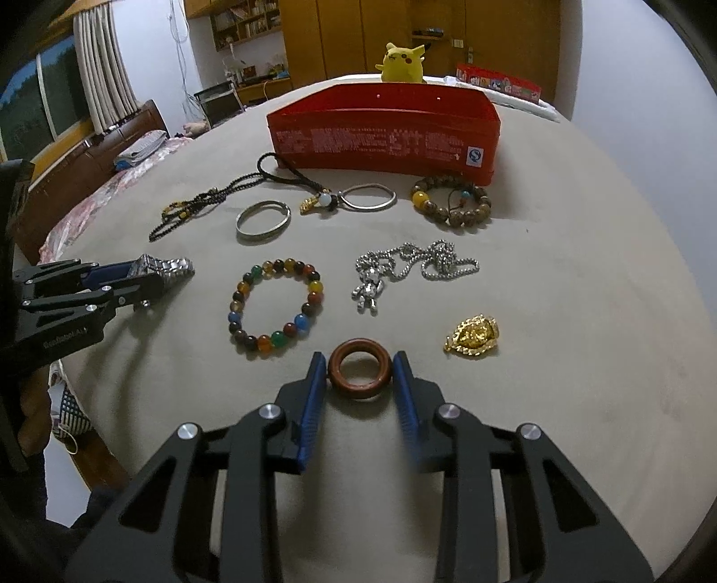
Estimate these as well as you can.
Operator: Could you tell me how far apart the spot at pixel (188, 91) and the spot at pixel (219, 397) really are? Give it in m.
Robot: Looks like 3.419 metres.
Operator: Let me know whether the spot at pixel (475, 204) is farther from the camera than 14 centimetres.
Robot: Yes.
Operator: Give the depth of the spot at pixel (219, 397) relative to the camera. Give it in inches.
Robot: 4.9 inches from the camera.
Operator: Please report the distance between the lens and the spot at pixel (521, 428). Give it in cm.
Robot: 6.5 centimetres, roughly.
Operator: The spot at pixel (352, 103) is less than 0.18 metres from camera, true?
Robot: No.
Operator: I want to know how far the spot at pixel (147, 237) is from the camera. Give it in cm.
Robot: It's roughly 23.5 centimetres from the lens.
